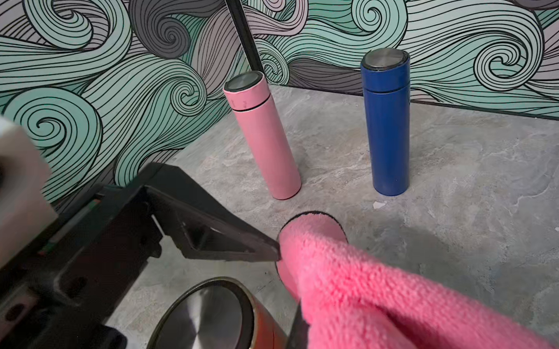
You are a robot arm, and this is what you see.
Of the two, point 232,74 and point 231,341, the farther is point 232,74.
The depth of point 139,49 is 690 millimetres.
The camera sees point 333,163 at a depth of 548 millimetres.
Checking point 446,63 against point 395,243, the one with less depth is point 395,243.
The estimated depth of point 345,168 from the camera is 524 millimetres.
